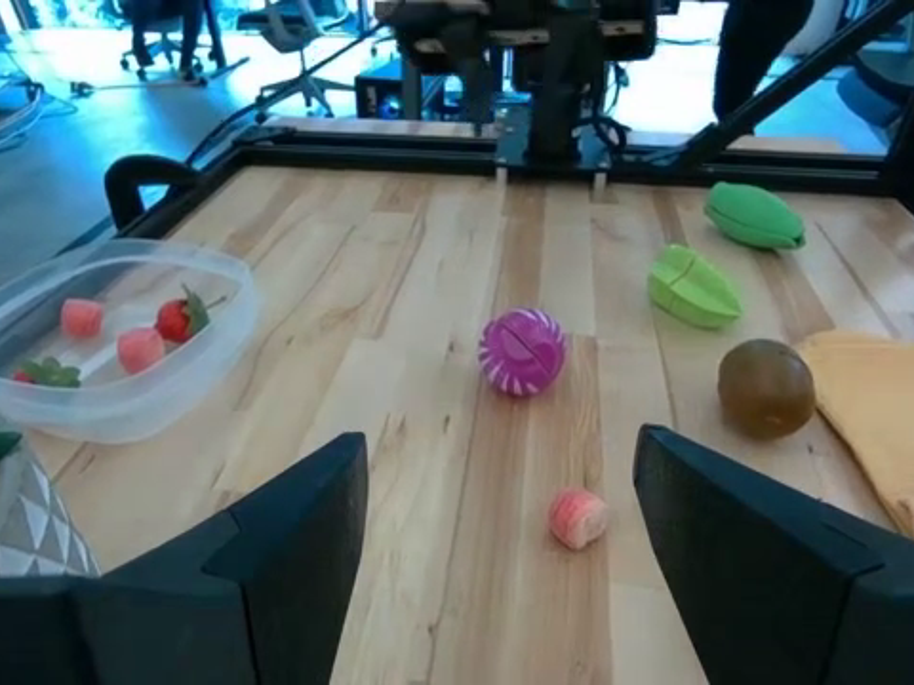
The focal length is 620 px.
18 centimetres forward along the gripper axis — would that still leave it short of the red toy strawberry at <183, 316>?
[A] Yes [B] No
A

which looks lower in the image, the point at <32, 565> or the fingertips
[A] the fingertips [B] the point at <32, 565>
B

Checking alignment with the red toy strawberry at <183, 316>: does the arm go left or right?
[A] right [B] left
B

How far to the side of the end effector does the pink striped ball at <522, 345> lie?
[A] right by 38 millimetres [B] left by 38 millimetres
A

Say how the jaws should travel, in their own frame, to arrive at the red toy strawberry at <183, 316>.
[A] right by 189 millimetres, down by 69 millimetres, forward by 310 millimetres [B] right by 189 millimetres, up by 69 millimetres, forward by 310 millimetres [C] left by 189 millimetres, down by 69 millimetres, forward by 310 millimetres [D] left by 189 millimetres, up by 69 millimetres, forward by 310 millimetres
C

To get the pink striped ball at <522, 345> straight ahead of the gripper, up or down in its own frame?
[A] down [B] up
A

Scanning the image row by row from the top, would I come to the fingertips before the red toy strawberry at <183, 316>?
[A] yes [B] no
B

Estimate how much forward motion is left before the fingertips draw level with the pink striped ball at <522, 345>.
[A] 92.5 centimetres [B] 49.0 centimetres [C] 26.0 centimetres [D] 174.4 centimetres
C

